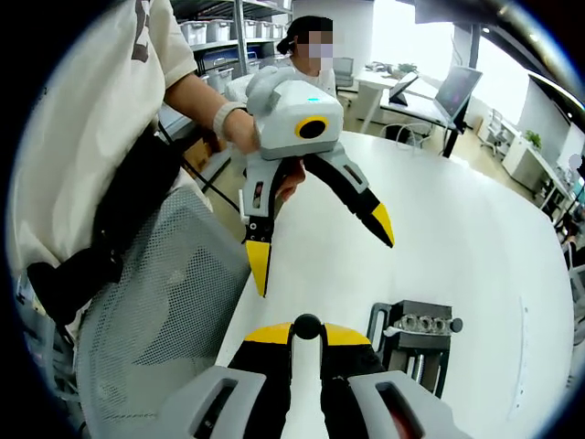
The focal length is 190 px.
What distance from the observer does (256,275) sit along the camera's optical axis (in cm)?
15.4

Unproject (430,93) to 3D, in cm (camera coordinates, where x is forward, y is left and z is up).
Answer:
(126.1, -128.8, 138.8)

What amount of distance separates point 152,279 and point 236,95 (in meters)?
0.91

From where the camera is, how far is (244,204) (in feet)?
0.52

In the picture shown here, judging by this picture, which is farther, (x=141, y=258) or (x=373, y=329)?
(x=373, y=329)

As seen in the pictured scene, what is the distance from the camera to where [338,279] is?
0.881ft

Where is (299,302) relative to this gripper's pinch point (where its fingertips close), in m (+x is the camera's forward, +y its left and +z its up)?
(0.125, 0.008, -0.035)

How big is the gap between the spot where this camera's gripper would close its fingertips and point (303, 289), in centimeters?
13.8

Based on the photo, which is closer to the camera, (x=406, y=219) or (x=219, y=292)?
(x=219, y=292)

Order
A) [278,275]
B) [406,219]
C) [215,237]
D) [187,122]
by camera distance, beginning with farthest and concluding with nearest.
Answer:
[187,122]
[406,219]
[278,275]
[215,237]

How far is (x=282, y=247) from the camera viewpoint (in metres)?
0.30

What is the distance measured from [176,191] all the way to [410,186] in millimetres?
448

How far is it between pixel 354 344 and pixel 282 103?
0.16 meters

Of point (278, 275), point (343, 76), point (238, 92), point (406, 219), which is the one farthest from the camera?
point (343, 76)

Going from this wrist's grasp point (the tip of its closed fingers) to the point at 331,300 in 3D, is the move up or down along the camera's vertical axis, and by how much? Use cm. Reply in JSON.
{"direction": "down", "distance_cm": 3.3}

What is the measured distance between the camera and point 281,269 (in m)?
0.28

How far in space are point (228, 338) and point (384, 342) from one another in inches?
8.08

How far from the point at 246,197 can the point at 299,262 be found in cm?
15.4

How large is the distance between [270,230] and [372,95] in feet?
9.07

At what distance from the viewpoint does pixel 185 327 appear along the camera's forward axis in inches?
8.07

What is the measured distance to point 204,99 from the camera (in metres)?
0.22

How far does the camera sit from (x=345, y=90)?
3.25m

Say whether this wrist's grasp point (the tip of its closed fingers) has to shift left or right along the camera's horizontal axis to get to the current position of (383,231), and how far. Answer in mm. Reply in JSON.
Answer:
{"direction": "right", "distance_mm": 84}

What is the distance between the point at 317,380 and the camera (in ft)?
0.61

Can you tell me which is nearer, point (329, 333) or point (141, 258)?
point (329, 333)

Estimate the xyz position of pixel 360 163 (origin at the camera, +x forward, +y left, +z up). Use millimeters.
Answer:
(438, -142, 166)

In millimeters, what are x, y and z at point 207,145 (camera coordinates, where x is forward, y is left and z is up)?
(1532, 884, 798)
